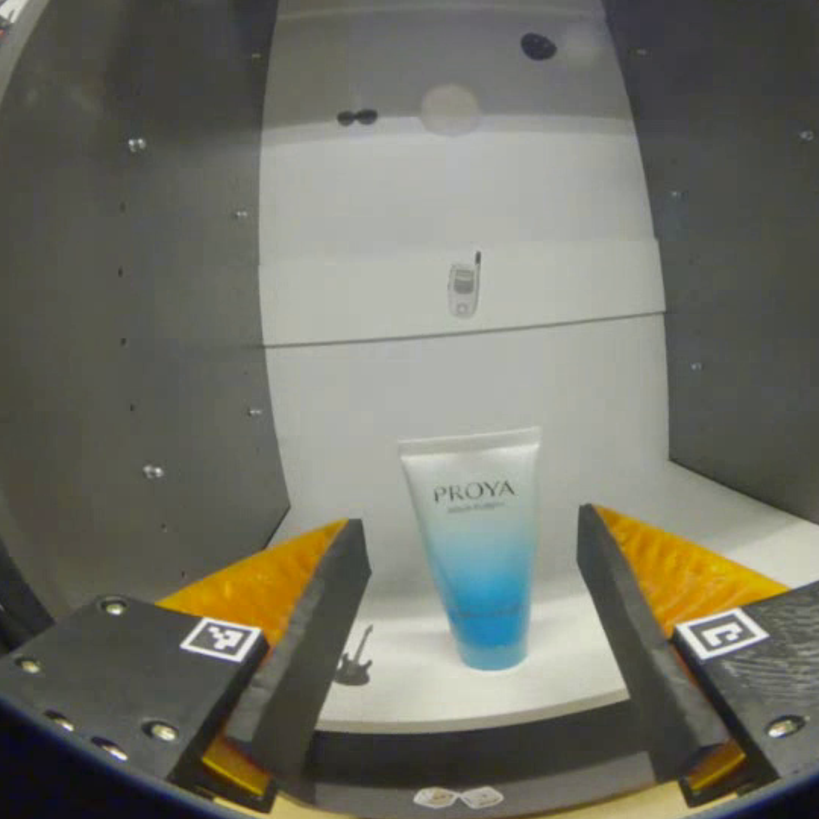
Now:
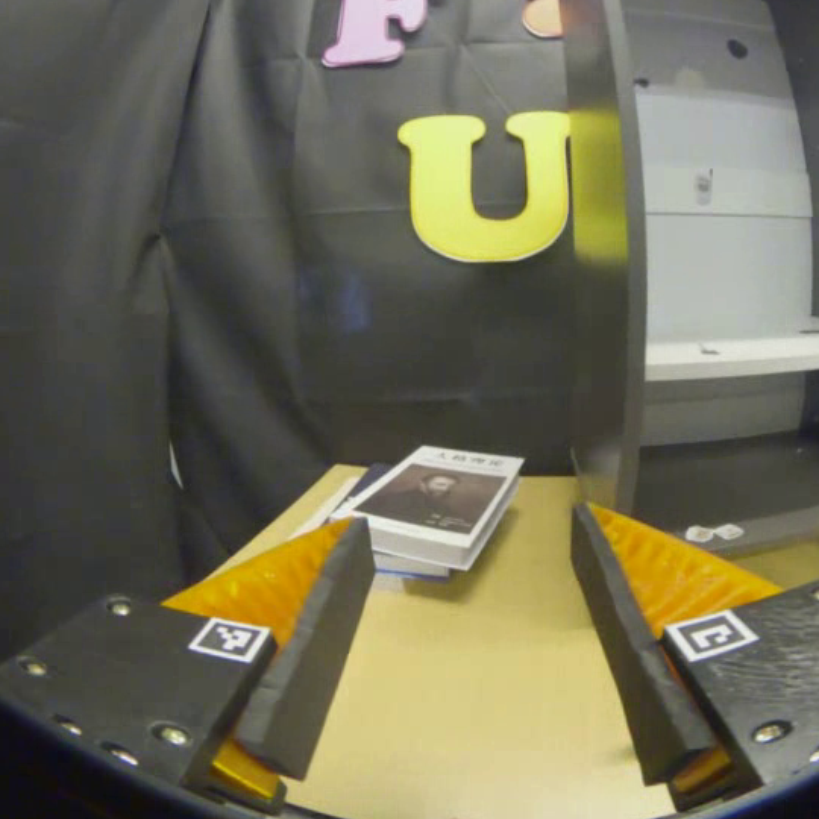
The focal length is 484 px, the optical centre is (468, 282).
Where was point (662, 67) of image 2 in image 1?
[402, 88]
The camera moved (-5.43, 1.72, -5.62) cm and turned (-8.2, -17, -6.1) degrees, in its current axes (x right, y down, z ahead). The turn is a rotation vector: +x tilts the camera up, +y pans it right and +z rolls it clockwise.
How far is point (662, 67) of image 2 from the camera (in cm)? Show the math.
Same point in image 1: (402, 88)
Lens distortion: too large to triangulate
Depth ~ 17.3 cm
